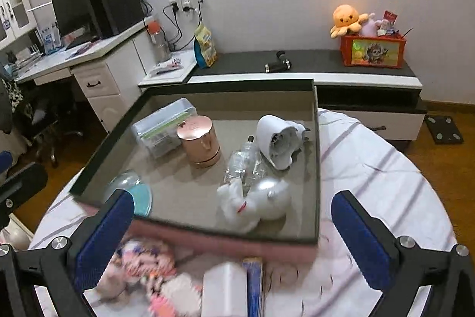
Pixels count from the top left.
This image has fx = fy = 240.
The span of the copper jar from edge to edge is 4.2cm.
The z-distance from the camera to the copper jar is 27.5cm.
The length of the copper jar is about 6.7cm.
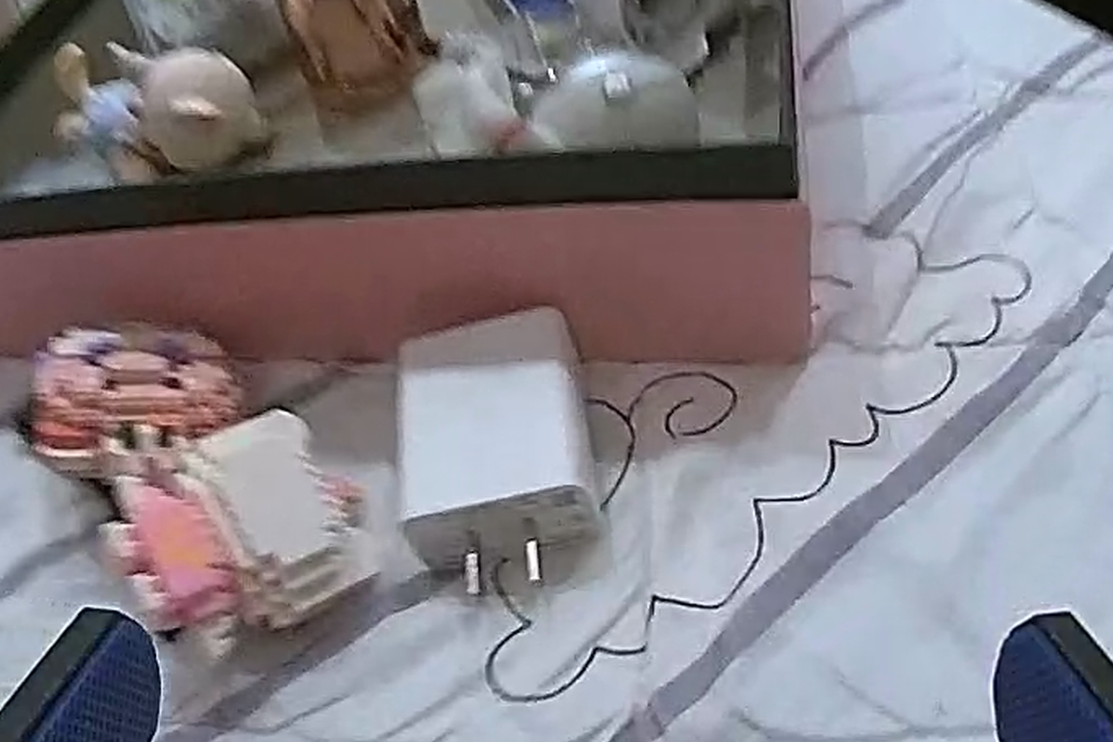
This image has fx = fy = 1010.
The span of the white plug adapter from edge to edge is 3.9cm.
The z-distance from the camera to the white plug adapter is 20.6cm.
